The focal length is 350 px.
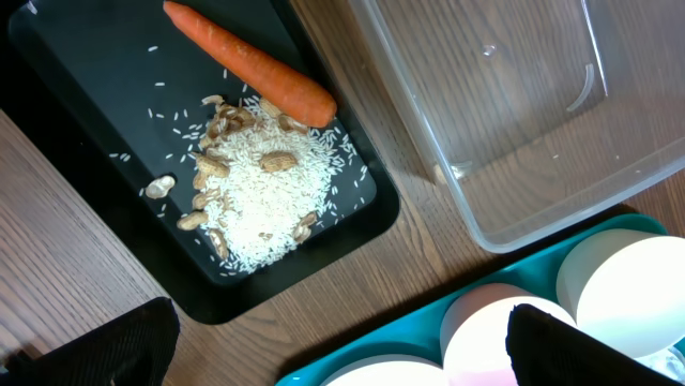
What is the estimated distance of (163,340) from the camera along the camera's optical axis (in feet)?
0.290

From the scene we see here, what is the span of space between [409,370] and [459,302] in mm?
80

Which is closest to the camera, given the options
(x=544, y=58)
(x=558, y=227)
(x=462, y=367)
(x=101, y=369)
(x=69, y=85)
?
(x=101, y=369)

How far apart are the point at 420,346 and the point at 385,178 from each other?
0.179 metres

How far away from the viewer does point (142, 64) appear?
248 mm

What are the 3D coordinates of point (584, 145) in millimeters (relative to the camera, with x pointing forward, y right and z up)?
(299, 210, 43)

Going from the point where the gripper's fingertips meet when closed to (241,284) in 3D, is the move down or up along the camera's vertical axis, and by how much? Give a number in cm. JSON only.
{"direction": "down", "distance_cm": 4.5}

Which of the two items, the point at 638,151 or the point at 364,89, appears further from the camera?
the point at 638,151

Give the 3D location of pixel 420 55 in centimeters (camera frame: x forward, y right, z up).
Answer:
(26.5, 5.8, 10.6)

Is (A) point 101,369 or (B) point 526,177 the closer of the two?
(A) point 101,369

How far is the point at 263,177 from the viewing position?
0.873 ft

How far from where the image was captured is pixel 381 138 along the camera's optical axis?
282 millimetres

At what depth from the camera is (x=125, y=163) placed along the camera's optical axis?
267 mm

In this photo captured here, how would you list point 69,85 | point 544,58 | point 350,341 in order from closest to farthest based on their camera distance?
point 69,85 < point 544,58 < point 350,341

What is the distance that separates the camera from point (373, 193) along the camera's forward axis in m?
0.292

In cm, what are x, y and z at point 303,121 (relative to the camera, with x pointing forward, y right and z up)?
(24.7, -2.9, 5.1)

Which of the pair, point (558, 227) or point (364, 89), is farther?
point (364, 89)

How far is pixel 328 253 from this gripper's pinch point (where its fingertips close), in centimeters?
19.2

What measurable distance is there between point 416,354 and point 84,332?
30.9 centimetres

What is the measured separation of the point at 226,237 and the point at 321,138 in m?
0.113

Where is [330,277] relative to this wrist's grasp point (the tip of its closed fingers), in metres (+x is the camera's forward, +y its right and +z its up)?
(0.219, -0.011, -0.041)

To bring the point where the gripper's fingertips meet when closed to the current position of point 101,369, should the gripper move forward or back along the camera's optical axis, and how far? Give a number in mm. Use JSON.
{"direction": "back", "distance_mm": 29}

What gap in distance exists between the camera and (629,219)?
309 mm

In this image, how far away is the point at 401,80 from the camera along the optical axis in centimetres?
17.9

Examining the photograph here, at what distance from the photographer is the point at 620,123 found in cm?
29.6

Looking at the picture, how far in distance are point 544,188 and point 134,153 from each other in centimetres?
34.3

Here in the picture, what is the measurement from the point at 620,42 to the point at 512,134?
0.357ft
